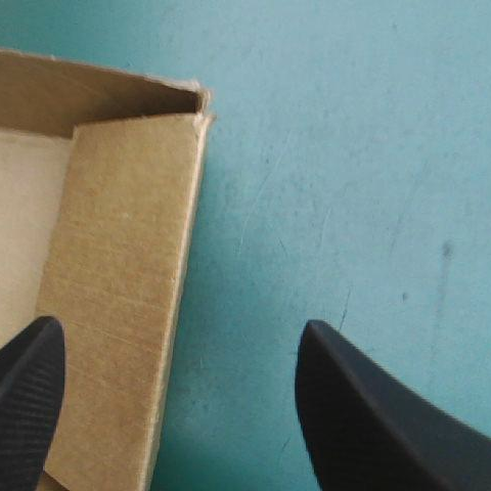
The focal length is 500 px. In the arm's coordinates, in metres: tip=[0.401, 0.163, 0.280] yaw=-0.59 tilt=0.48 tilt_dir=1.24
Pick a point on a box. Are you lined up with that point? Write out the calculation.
Box: at (25, 184)
Where the gripper would land: (216, 306)
Gap right in the image ≈ -0.123 m
Gap up in the image ≈ 0.075 m
Image right, in the arm's axes = (cos(yaw), sin(yaw)) = (cos(-0.59), sin(-0.59)) = (0.831, -0.556)
Image up, in the arm's axes = (-sin(yaw), cos(yaw)) = (0.556, 0.831)
Move = gap right × image right + gap up × image up = -0.123 × (0.831, -0.556) + 0.075 × (0.556, 0.831) = (-0.061, 0.131) m
New position = tip + move = (0.401, 0.163) + (-0.061, 0.131) = (0.340, 0.294) m
Distance to move = √((-0.061)² + 0.131²) = 0.145 m
Lined up (within 0.02 m)? 0.145 ≥ 0.02, so no
